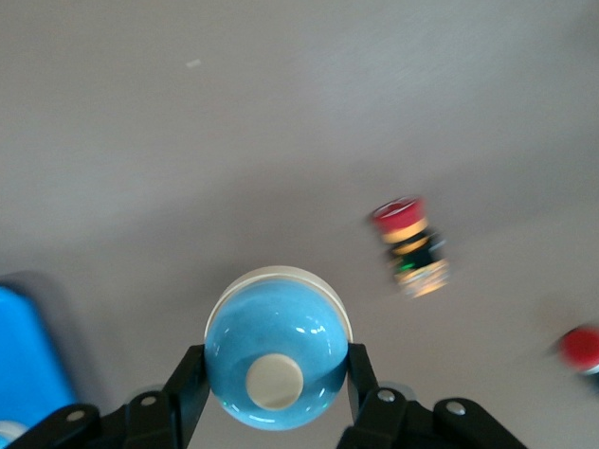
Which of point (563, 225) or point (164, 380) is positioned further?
point (164, 380)

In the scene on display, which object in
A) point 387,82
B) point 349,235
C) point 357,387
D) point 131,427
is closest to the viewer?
point 131,427

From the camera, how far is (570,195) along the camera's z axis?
0.300 m

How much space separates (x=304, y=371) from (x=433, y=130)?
0.235 meters

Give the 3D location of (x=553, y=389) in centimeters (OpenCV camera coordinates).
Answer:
(24.1, 15.7, 34.3)

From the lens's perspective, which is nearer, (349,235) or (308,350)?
(308,350)

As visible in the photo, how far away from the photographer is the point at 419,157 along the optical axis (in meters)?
0.302

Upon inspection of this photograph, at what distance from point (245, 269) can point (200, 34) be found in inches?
7.86

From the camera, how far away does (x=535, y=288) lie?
0.321m

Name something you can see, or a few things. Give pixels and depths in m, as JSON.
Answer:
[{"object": "blue bell", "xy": [277, 348], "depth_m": 0.129}]

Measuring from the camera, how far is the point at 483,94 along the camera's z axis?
0.286m

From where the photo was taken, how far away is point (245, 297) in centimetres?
14.1

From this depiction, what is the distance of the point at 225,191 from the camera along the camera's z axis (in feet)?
1.050

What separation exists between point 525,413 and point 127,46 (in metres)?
0.490

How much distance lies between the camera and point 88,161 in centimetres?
32.2

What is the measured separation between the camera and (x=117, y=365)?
37.0 centimetres

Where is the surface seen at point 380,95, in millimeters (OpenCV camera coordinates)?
(65, -103, 292)

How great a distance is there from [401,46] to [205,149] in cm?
17.8
